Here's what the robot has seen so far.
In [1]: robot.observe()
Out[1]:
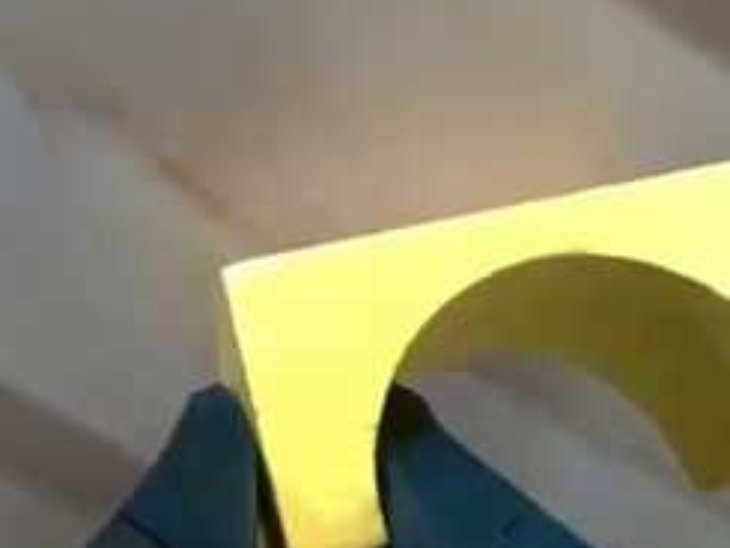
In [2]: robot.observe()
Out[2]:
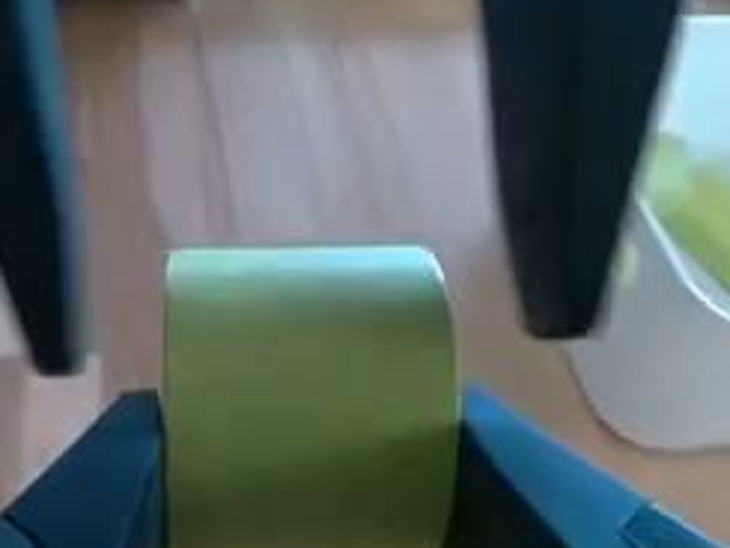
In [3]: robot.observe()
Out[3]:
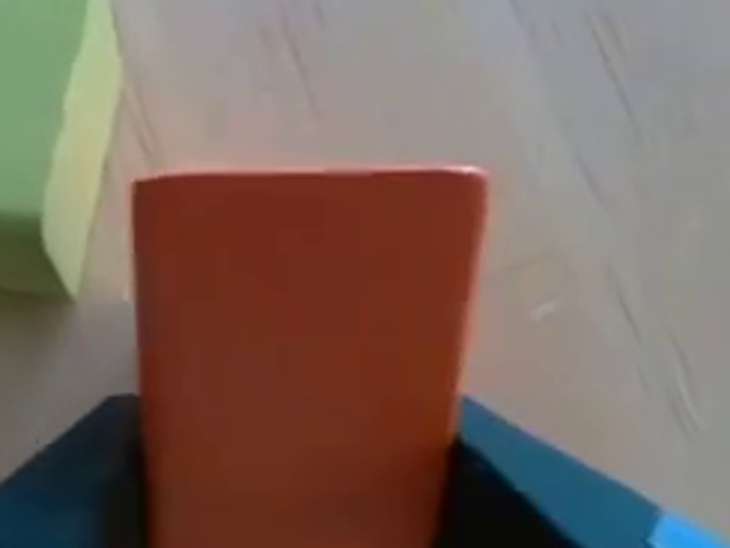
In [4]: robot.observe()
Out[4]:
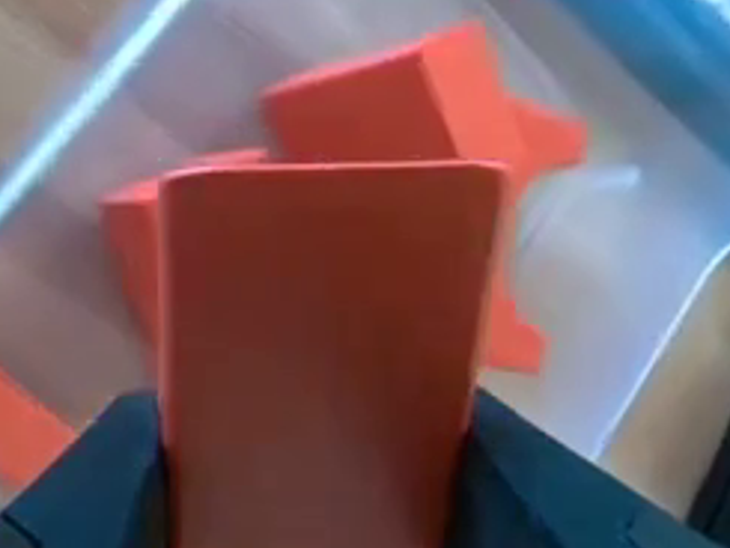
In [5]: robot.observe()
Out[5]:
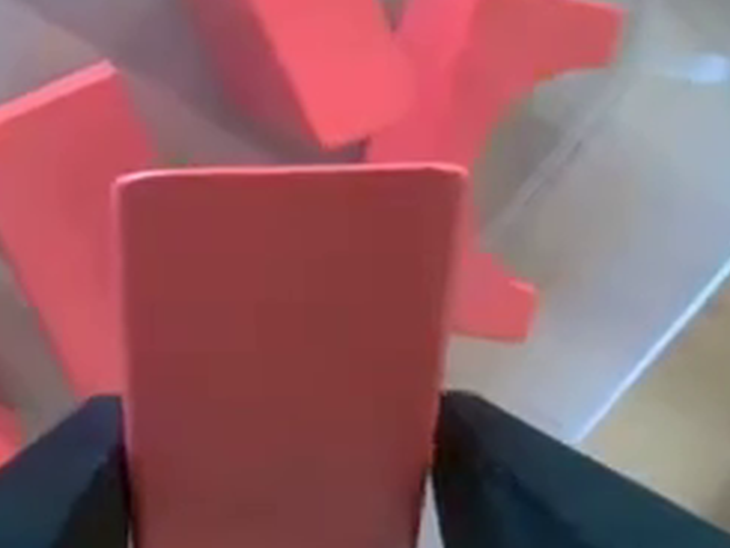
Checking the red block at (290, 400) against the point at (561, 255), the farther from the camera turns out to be the point at (561, 255).
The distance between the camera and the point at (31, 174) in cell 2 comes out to 8.8 centimeters.
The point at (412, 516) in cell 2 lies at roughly 9.7 centimeters from the camera.
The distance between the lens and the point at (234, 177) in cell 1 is 13.1 centimeters.
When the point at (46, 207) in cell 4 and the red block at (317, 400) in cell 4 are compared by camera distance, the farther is the point at (46, 207) in cell 4.
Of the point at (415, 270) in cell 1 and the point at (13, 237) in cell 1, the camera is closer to the point at (415, 270) in cell 1.
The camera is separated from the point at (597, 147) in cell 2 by 10.0 centimeters.
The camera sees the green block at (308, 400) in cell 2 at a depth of 9.3 centimeters.
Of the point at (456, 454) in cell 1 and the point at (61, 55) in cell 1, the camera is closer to the point at (456, 454) in cell 1.
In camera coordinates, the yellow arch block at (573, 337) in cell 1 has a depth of 12.1 centimeters.
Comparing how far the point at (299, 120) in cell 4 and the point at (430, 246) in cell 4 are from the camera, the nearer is the point at (430, 246) in cell 4.
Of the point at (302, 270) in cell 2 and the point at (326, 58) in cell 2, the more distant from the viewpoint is the point at (326, 58) in cell 2.
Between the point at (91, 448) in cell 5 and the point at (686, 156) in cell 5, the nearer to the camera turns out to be the point at (91, 448) in cell 5.
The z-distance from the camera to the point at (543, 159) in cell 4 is 23.8 centimeters.
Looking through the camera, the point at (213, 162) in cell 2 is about 40.3 centimeters away.
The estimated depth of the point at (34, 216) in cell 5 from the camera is 15.4 centimeters.
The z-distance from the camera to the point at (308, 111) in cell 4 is 21.2 centimeters.
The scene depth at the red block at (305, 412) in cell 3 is 9.0 centimeters.
